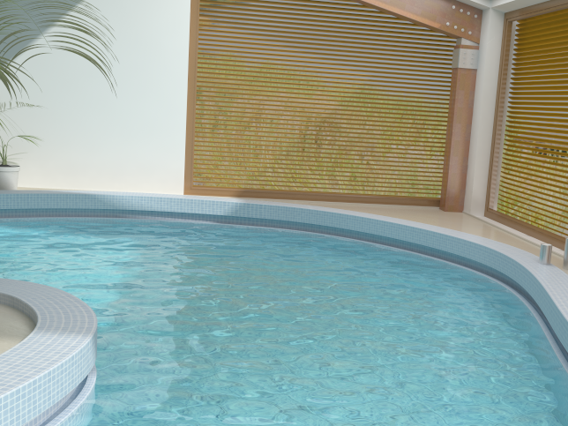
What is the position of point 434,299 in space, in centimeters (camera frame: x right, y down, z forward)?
(144, 83, 739)

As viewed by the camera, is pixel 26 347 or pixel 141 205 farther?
pixel 141 205

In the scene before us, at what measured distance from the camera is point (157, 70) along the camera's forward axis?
11.6 meters

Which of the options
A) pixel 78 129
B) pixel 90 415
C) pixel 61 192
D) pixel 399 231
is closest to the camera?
pixel 90 415

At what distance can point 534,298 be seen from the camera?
23.1ft

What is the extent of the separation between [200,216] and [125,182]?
1.39m

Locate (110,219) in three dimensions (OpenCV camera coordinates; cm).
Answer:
(-239, 9, 1104)

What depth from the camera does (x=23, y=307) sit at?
17.5ft

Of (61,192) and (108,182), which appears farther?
(108,182)

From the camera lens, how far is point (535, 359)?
18.7 feet

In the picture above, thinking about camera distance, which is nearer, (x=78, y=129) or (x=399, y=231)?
(x=399, y=231)

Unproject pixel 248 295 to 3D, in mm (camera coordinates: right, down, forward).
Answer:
(-325, 753, 7187)

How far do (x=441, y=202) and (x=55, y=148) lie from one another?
5.87 metres

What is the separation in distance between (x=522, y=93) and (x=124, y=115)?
5802 millimetres

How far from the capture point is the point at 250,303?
22.6 ft

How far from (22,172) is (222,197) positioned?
289 centimetres

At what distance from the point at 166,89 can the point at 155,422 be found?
26.3ft

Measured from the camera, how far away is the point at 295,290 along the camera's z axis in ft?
24.5

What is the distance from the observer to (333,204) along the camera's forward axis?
12.1 metres

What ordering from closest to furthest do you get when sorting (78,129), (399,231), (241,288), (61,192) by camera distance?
1. (241,288)
2. (399,231)
3. (61,192)
4. (78,129)

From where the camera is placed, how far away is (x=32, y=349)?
4353mm

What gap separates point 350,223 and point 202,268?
2.90 m

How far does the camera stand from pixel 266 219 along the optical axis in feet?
36.5
